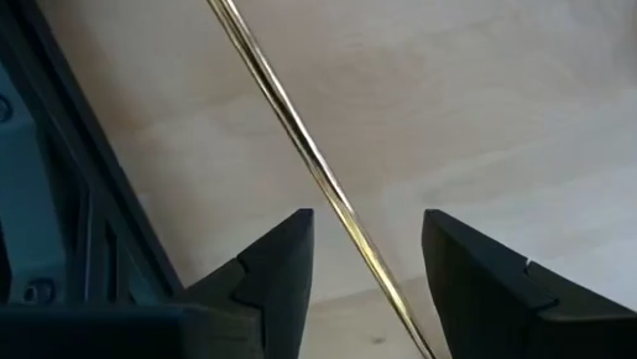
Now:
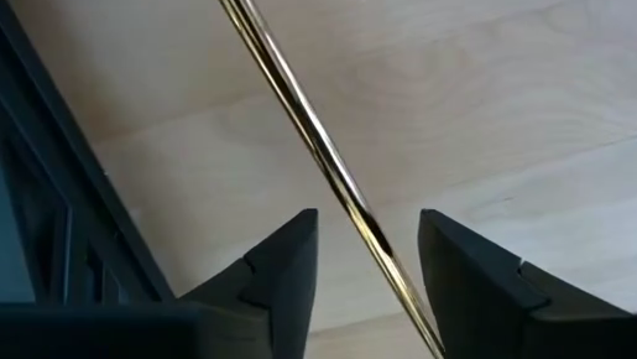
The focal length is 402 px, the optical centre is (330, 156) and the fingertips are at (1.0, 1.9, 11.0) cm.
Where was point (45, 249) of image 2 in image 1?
[72, 222]
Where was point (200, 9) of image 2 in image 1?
[202, 25]
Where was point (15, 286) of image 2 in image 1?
[49, 252]
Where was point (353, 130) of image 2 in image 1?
[331, 125]
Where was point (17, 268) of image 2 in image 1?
[51, 237]
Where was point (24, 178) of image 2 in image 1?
[57, 163]
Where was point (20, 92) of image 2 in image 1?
[55, 91]
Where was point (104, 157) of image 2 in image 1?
[120, 149]
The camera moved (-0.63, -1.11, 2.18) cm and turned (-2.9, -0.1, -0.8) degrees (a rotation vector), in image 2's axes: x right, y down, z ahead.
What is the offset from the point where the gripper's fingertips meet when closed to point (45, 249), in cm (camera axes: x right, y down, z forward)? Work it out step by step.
Same point in image 1: (72, 222)
Lens distortion: small
With the camera's turn undone = (72, 222) rotated by (2.9, 0.1, 0.8) degrees = (74, 198)
Parallax in y = 198 - 249 = -51 px
Pixels from centre = 198 - 156 = 42 px
Depth = (focal length * move down - pixels from centre * move ahead) / parallax = (402 * (-1.11) - 42 * 2.18) / (-51) = (-446.22 - 91.56) / (-51) = -537.78 / (-51) = 10.5 cm
Right of the camera ≈ -7.6 cm
Down from the camera ≈ 2.5 cm
Offset = (right, down, depth) - fingertips = (-7.6, 2.5, 10.5) - (1.0, 1.9, 11.0) = (-8.6, 0.6, -0.5) cm
If I closed now, would that point be between the fingertips? no
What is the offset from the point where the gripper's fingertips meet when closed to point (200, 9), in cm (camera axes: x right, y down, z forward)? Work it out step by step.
Same point in image 1: (202, 25)
Lens distortion: small
With the camera's turn undone = (202, 25) rotated by (2.9, 0.1, 0.8) degrees = (202, 0)
Parallax in y = 0 - 9 = -9 px, too small to triangulate
Estimated depth ≈ 10.7 cm
Right of the camera = (x - centre x) * depth / focal length = (200 - 330) * 10.7 / 402 = -3.5 cm
Down from the camera = (y - centre y) * depth / focal length = (9 - 156) * 10.7 / 402 = -3.9 cm
Offset = (right, down, depth) - fingertips = (-3.5, -3.9, 10.7) - (1.0, 1.9, 11.0) = (-4.5, -5.8, -0.3) cm
If I closed now, would that point be between the fingertips? no
